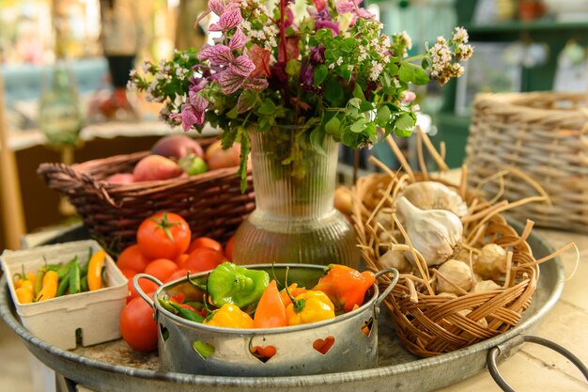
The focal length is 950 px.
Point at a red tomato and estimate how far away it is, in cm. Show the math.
Pixel: (139, 325)
Opposite edges: (134, 299), (145, 352)
Size in pixels = √((145 - 134)² + (352 - 299)²) = 54 px
True size ≈ 5.9 cm
Distance = focal length × true size / size in pixels = 950 × 5.9 / 54 = 103.8 cm
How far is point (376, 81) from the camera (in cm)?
102.9
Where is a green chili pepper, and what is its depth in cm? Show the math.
Pixel: (236, 285)
Opposite edges: (208, 286), (269, 283)
Size in pixels = √((269 - 208)² + (286 - 283)²) = 61 px
True size ≈ 6.3 cm
Distance = focal length × true size / size in pixels = 950 × 6.3 / 61 = 98.1 cm
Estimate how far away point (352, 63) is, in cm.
99.7
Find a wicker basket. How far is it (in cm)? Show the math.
Pixel: (148, 198)
Opposite edges: (47, 183), (254, 208)
Size in pixels = √((254 - 47)² + (208 - 183)²) = 209 px
True size ≈ 27.8 cm
Distance = focal length × true size / size in pixels = 950 × 27.8 / 209 = 126.4 cm
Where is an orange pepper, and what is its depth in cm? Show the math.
Pixel: (345, 286)
Opposite edges: (315, 286), (370, 286)
Size in pixels = 370 - 315 = 55 px
True size ≈ 5.7 cm
Distance = focal length × true size / size in pixels = 950 × 5.7 / 55 = 98.5 cm
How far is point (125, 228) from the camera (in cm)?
126.9
